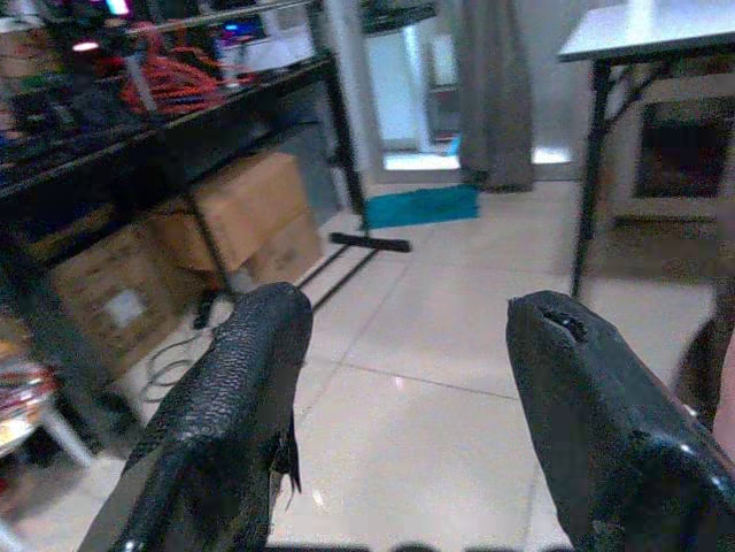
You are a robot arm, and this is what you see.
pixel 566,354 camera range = 7.5 cm
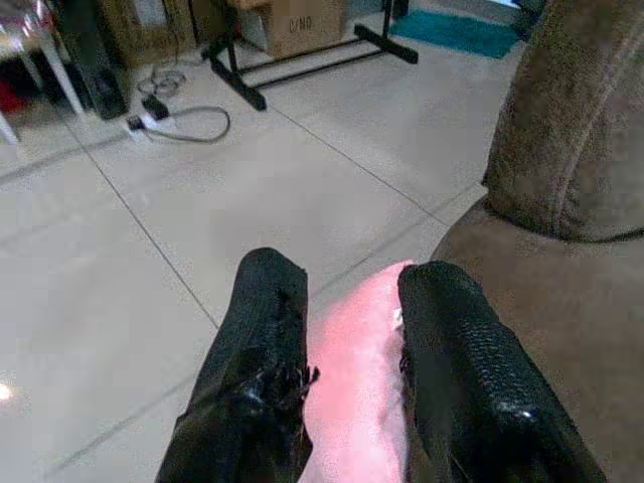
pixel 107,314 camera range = 82.1 cm
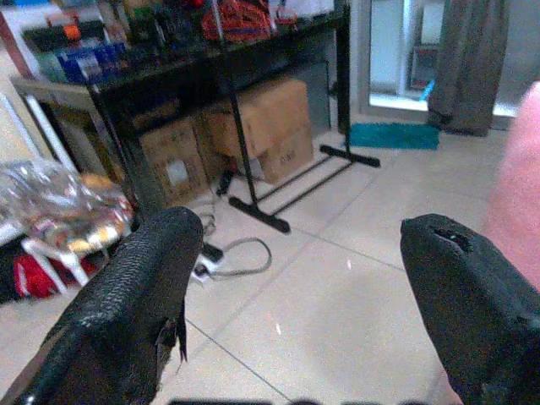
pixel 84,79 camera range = 104.2 cm
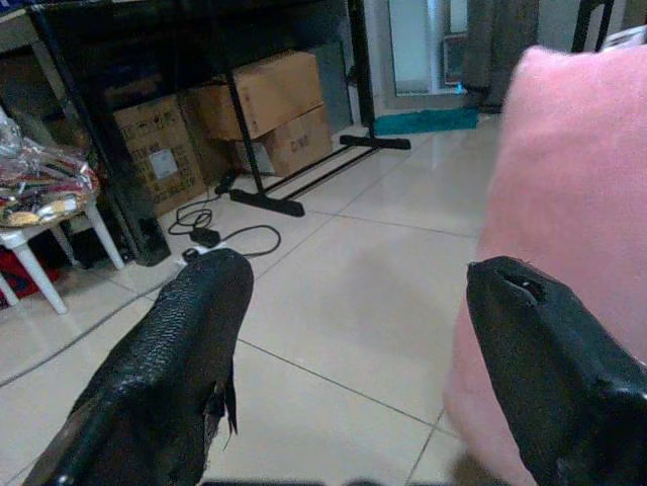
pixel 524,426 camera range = 7.7 cm
